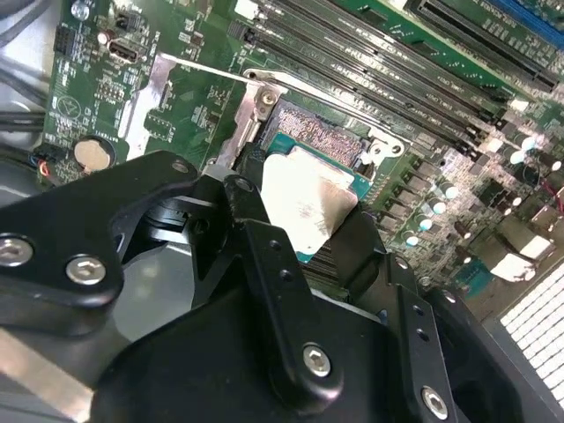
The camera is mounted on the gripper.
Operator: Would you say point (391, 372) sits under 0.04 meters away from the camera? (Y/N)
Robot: N
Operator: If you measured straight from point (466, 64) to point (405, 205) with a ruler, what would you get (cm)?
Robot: 9.2
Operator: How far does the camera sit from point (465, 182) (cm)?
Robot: 22.1
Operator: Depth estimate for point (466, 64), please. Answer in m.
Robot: 0.161
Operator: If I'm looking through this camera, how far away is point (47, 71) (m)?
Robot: 0.195
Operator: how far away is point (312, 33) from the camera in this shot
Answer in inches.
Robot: 6.8
